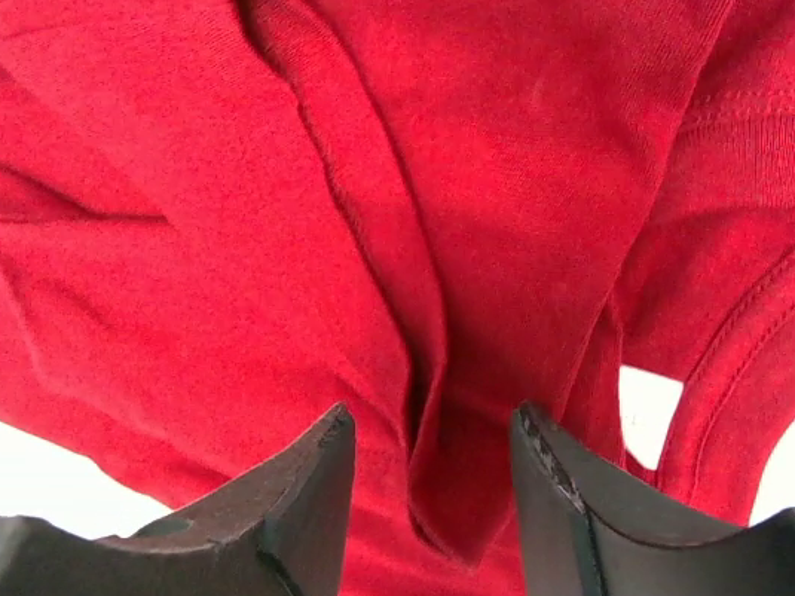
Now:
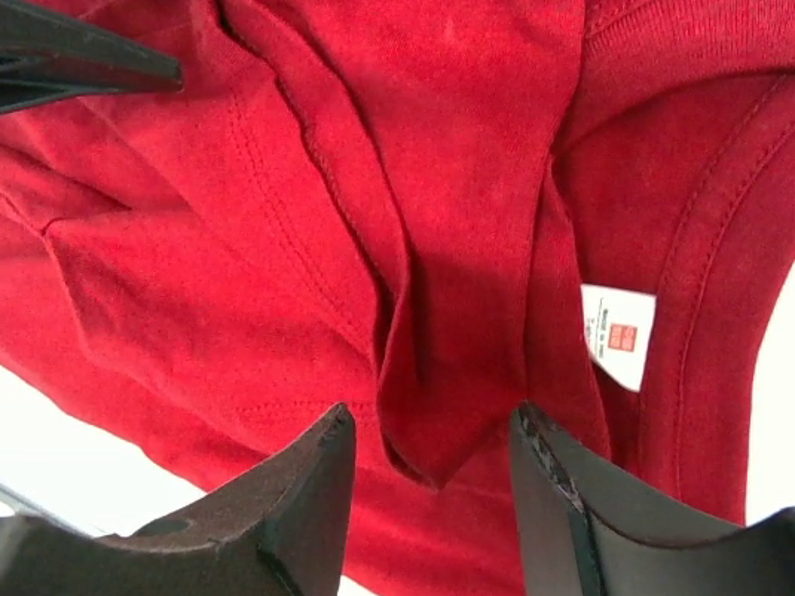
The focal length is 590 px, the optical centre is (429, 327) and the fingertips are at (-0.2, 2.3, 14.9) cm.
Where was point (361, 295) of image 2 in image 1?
[387, 357]
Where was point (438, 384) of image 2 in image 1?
[467, 457]
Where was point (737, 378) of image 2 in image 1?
[749, 471]
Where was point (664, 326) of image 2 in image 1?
[688, 415]
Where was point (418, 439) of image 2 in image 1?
[442, 512]
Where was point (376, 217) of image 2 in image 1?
[411, 281]
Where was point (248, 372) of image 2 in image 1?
[241, 412]
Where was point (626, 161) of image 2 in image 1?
[680, 261]
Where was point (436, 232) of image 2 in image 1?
[481, 314]
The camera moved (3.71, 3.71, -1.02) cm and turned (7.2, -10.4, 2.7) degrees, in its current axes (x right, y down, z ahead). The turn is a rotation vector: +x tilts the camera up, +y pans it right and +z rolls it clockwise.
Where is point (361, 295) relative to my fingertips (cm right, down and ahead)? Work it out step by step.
Same point in image 1: (387, 357)
Lens distortion: small
Without the rotation = (387, 357) rotated by (-7.2, 10.4, -2.7) degrees = (498, 432)
Shift in x = 498 − 361 = 137 px
Pixels from centre = 498 − 429 = 69 px
Depth = (focal length × move right − pixels from centre × move ahead) ÷ shift = (590 × 3.71 − 69 × (-1.02)) ÷ 137 = (2188.9 − (-70.38)) ÷ 137 = 2259.28 ÷ 137 = 16.5 cm
Right of the camera = (x − centre x) × depth ÷ focal length = (361 − 429) × 16.5 ÷ 590 = -1.9 cm
Down from the camera = (y − centre y) × depth ÷ focal length = (295 − 327) × 16.5 ÷ 590 = -0.9 cm
From the fingertips = (right, down, depth) − fingertips = (-1.9, -0.9, 16.5) − (-0.2, 2.3, 14.9) = (-1.7, -3.2, 1.6) cm
Would closing now pinch that exact spot? no
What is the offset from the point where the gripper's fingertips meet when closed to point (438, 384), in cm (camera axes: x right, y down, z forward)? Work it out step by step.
Same point in image 1: (467, 457)
Lens distortion: small
Without the rotation = (467, 457) rotated by (-7.2, 10.4, -2.7) degrees = (589, 538)
Shift in y = 538 − 384 = 154 px
Pixels from centre = 538 − 327 = 211 px
Depth = (focal length × move down − pixels from centre × move ahead) ÷ shift = (590 × 3.71 − 211 × (-1.02)) ÷ 154 = (2188.9 − (-215.22)) ÷ 154 = 2404.12 ÷ 154 = 15.6 cm
Right of the camera = (x − centre x) × depth ÷ focal length = (438 − 429) × 15.6 ÷ 590 = 0.2 cm
Down from the camera = (y − centre y) × depth ÷ focal length = (384 − 327) × 15.6 ÷ 590 = 1.5 cm
From the fingertips = (right, down, depth) − fingertips = (0.2, 1.5, 15.6) − (-0.2, 2.3, 14.9) = (0.4, -0.8, 0.7) cm
Would closing now pinch that exact spot? maybe
